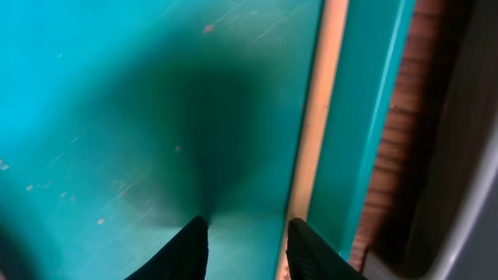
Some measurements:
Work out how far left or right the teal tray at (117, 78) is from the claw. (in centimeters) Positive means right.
-4.4
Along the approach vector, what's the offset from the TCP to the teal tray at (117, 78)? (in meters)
0.015
